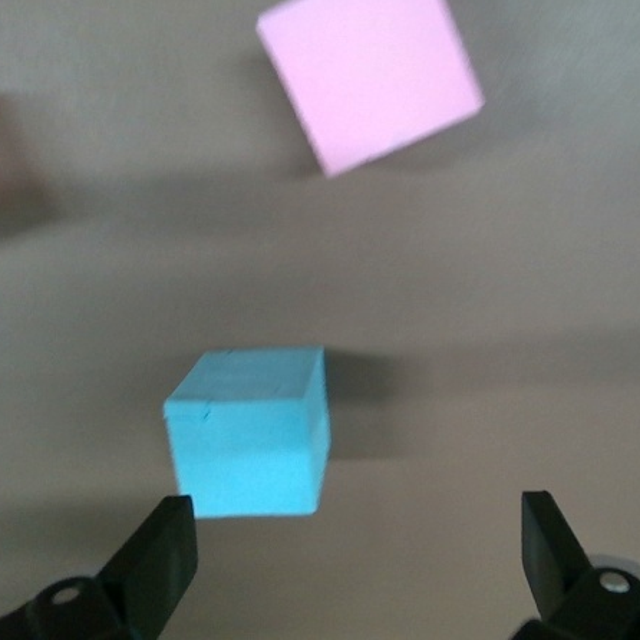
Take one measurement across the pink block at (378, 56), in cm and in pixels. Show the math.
Physical span ≈ 6.1 cm
Opposite edges: (290, 97), (453, 22)
Span in the image = √((453 − 290)² + (97 − 22)²) = 179 px
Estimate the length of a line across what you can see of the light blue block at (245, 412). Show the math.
Physical span ≈ 7.8 cm
Opposite edges: (244, 351), (249, 514)
Span in the image = √((249 − 244)² + (514 − 351)²) = 163 px
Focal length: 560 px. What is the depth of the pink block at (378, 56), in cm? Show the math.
Distance = focal length × physical span / span in the image = 560 × 6.1 / 179 = 19.1 cm
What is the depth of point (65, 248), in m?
0.275
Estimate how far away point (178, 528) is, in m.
0.138
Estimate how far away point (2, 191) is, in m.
0.267
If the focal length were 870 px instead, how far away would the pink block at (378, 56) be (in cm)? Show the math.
Distance = focal length × physical span / span in the image = 870 × 6.1 / 179 = 29.6 cm
